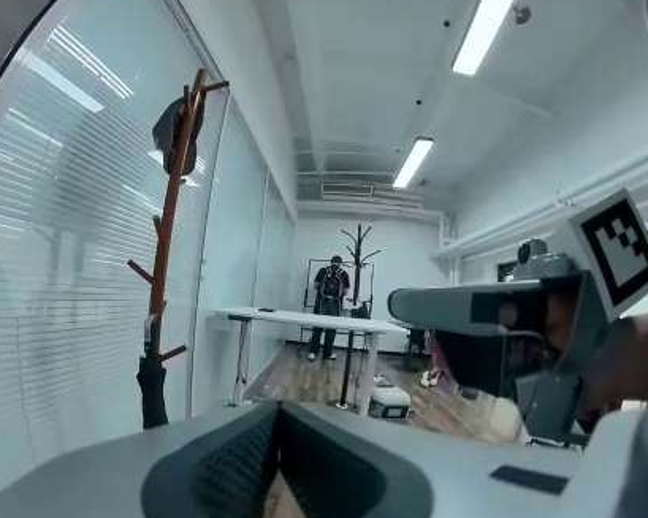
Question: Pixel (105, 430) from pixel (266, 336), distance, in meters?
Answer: Roughly 2.229 m in a straight line.

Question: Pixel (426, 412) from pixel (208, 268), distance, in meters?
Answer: Roughly 2.282 m in a straight line.

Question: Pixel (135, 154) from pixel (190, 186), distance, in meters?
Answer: Roughly 0.391 m in a straight line.

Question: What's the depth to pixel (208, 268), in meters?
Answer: The depth is 1.280 m.

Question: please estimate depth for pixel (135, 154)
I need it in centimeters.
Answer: Depth: 67.6 cm.

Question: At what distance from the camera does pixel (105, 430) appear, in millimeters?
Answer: It's 492 mm away.

